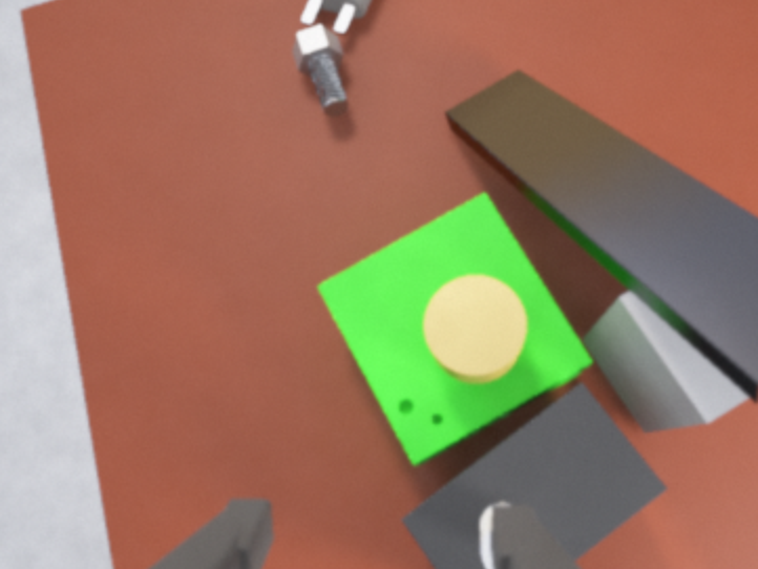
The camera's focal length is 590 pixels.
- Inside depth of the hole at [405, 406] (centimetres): 0.5 cm
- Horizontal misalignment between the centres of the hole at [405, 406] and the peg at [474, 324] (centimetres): 4.6 cm
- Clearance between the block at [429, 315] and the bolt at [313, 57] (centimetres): 10.3 cm
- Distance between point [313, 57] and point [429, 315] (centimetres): 19.2 cm
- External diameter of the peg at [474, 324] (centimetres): 4.4 cm
